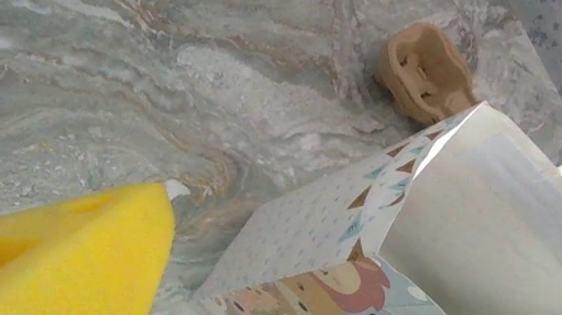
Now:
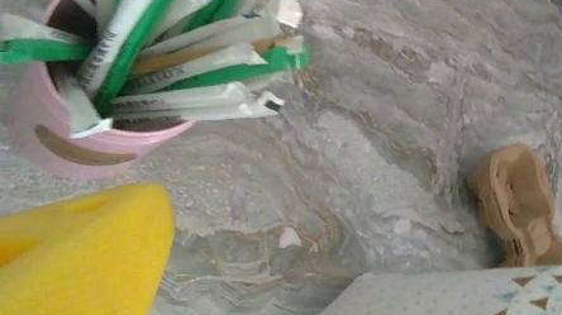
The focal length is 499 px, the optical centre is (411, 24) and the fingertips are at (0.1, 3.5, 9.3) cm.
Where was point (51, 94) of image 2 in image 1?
out of view
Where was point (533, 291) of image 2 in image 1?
[402, 158]
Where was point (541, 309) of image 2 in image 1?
[406, 173]
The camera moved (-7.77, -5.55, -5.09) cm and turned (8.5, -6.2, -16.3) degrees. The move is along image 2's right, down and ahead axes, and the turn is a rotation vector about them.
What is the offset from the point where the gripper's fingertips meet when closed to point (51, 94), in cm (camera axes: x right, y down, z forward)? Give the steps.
In image 1: out of view, so can't triangulate
Depth by eye ≈ 24.7 cm
Right of the camera ≈ -18.1 cm
Down from the camera ≈ 3.5 cm
From the fingertips = (right, down, depth) - fingertips = (-18.1, 3.5, 24.7) - (0.1, 3.5, 9.3) = (-18.2, 0.0, 15.4) cm
If I closed now, would that point be between the fingertips? no
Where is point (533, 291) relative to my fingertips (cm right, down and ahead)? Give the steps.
In image 1: (402, 158)
Lens distortion: small
Without the rotation = (402, 158) rotated by (-8.5, 6.2, 16.3) degrees = (406, 240)
Parallax in x = 406 - 533 = -127 px
Pixels from centre = 406 - 411 = -5 px
Depth = (focal length · move right - pixels from centre · move ahead) / parallax = (499 · (-7.77) - (-5) · (-5.09)) / (-127) = (-3877.23 - 25.45) / (-127) = -3902.68 / (-127) = 30.7 cm
Right of the camera ≈ 7.6 cm
Down from the camera ≈ 16.6 cm
From the fingertips = (right, down, depth) - fingertips = (7.6, 16.6, 30.7) - (0.1, 3.5, 9.3) = (7.5, 13.1, 21.4) cm
If I closed now, would that point be between the fingertips? no
